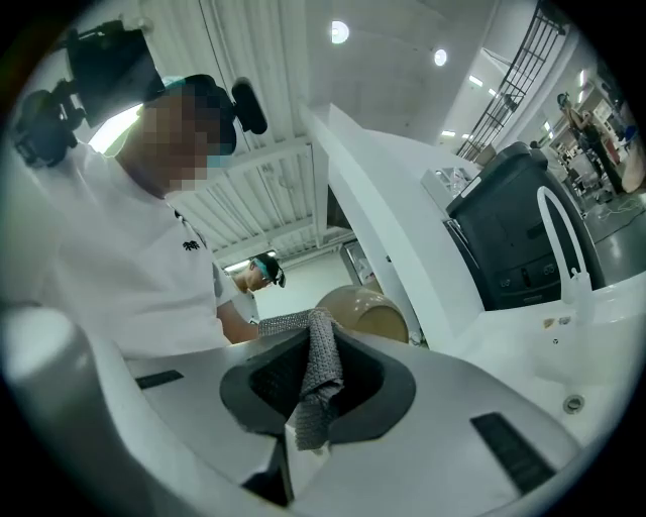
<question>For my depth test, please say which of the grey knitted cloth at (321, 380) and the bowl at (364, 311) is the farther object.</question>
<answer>The bowl is further.</answer>
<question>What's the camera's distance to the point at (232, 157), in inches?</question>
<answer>Approximately 55 in.</answer>
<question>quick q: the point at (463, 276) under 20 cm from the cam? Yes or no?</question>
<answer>no</answer>
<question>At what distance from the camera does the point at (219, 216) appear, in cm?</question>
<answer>211 cm, roughly.</answer>
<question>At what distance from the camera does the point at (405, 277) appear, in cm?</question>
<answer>67 cm or so.</answer>
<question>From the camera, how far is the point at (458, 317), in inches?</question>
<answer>The point at (458, 317) sits about 18 in away.</answer>
